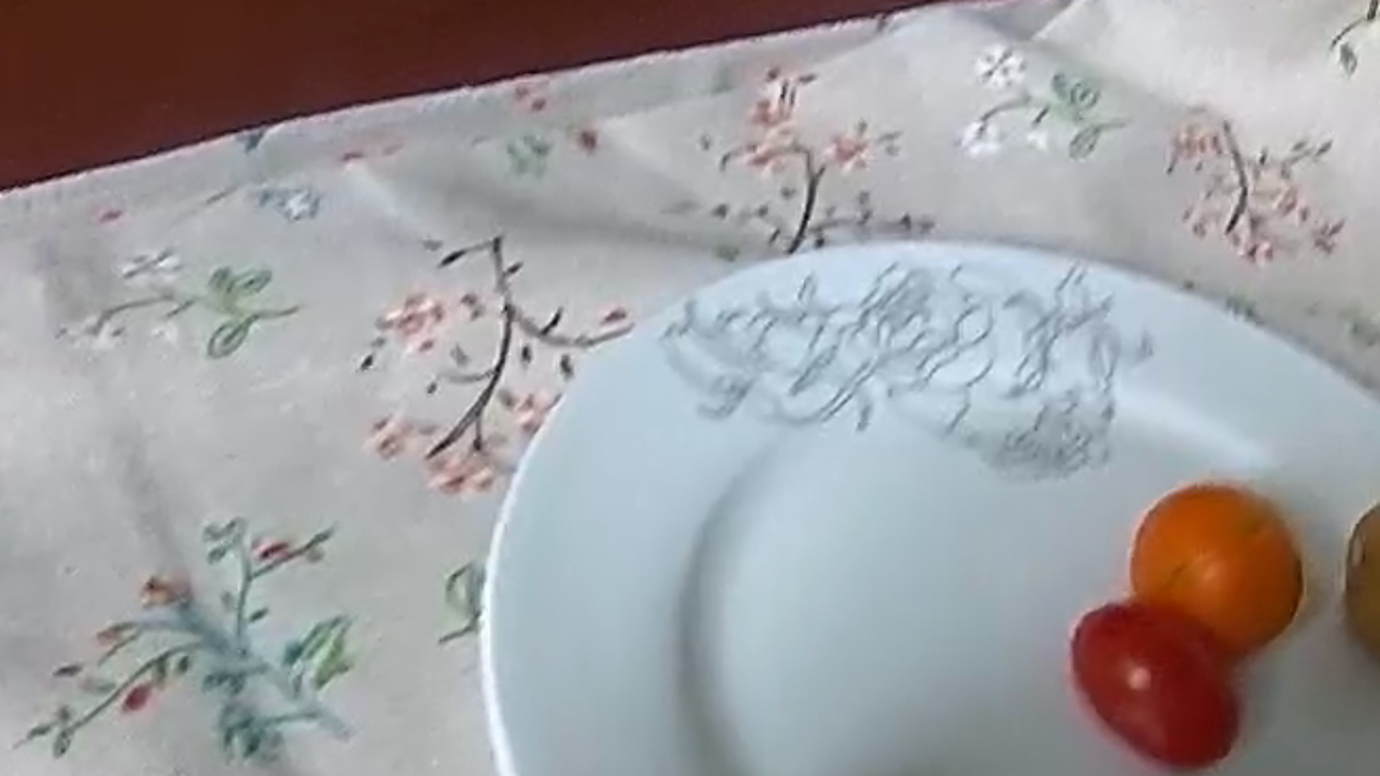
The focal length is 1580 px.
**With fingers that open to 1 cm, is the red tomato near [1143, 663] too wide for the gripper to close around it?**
yes

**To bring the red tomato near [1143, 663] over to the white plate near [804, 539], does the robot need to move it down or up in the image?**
up

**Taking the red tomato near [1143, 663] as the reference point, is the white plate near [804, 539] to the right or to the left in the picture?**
left

